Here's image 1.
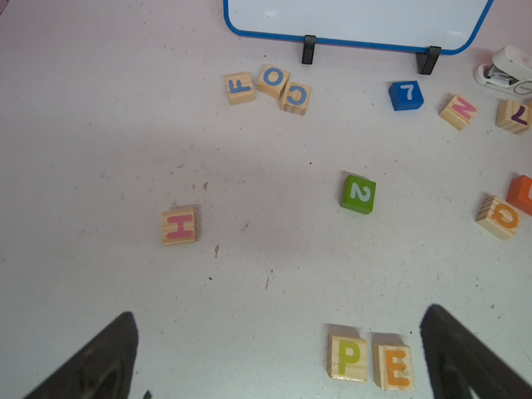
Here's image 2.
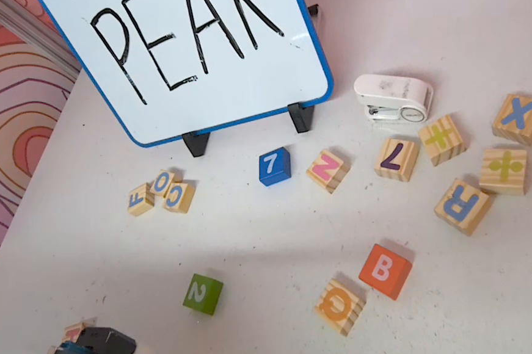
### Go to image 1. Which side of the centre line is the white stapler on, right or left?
right

